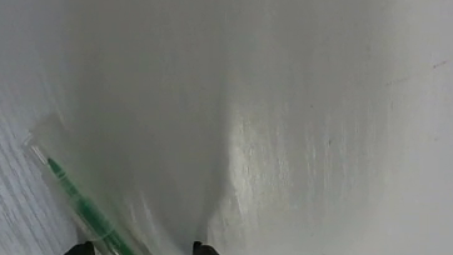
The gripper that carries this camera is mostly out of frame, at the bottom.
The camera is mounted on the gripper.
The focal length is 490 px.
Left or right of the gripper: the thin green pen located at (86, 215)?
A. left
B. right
A
